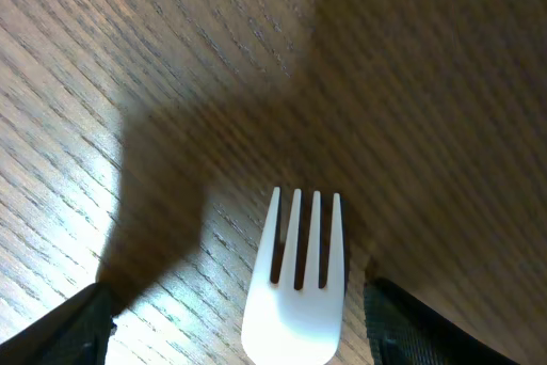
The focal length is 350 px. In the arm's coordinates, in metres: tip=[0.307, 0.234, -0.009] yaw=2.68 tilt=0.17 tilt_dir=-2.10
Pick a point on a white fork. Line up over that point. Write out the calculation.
White fork: at (291, 317)
Spot straight below the gripper: (247, 296)
Offset right in the image ~ 0.012 m
Offset up in the image ~ -0.001 m
Image right, in the arm's axes = (cos(yaw), sin(yaw)) = (cos(2.68), sin(2.68)) = (-0.895, 0.445)
Image up, in the arm's axes = (-sin(yaw), cos(yaw)) = (-0.445, -0.895)
Move = offset right * image right + offset up * image up = 0.012 * (-0.895, 0.445) + (-0.001) * (-0.445, -0.895) = (-0.010, 0.006) m
New position = tip + move = (0.307, 0.234) + (-0.010, 0.006) = (0.297, 0.240) m
Length of the move = sqrt((-0.010)**2 + 0.006**2) = 0.012 m
Already lined up (within 0.02 m)? 0.012 < 0.02, so yes
